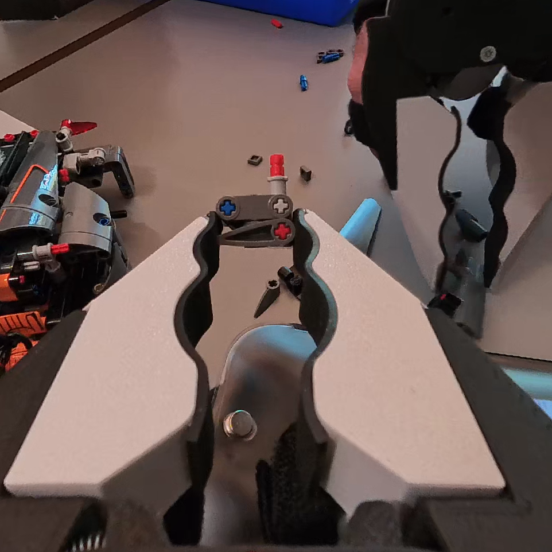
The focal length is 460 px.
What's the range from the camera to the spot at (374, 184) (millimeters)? 308 mm, roughly.
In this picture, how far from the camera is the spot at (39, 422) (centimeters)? The depth is 7.0 cm.
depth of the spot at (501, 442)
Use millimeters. Approximately 70 mm.
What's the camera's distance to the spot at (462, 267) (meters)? I'd say 0.257 m.
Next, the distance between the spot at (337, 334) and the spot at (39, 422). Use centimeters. Estimated: 5.3 cm.
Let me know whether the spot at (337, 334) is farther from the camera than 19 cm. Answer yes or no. no
